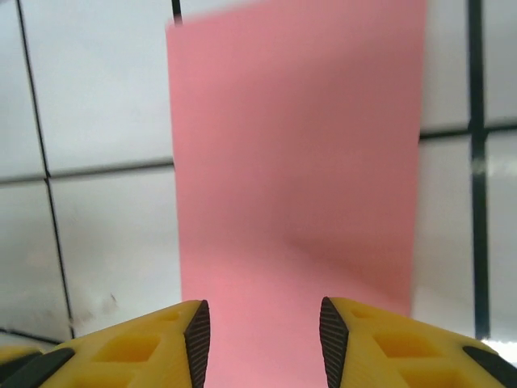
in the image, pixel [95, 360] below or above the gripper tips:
below
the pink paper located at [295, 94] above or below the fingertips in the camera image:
above
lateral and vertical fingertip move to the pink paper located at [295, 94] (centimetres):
right by 1.1; up by 5.5
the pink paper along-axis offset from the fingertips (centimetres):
4.8
